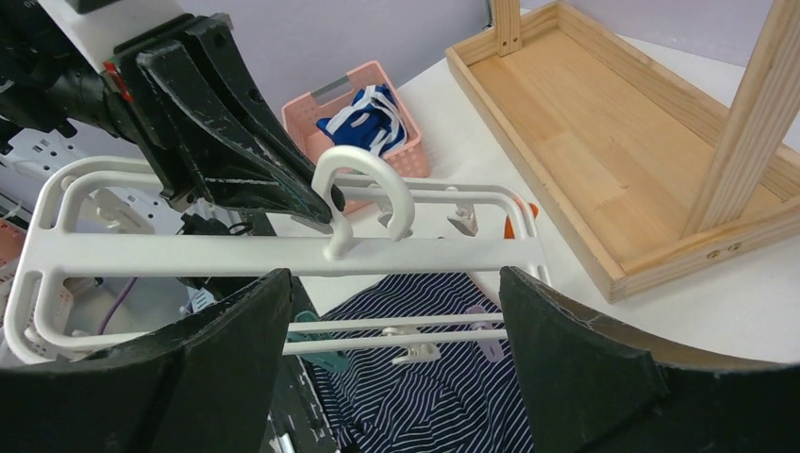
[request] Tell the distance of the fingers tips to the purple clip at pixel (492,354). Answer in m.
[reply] About 0.328 m.
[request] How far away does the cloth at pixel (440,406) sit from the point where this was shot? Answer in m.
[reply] About 0.425 m.
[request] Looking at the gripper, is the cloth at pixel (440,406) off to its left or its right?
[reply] Right.
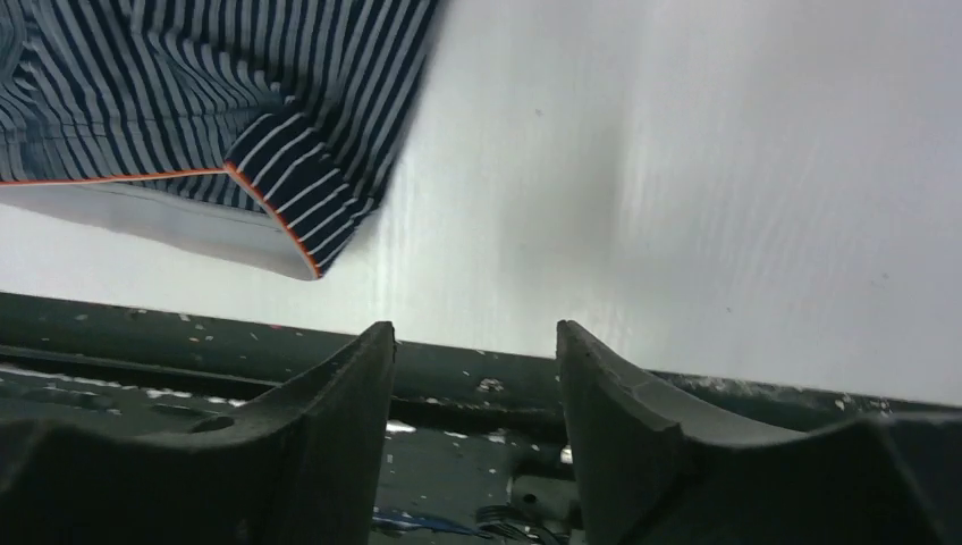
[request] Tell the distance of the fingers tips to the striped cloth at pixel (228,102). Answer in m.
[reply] About 0.142 m.
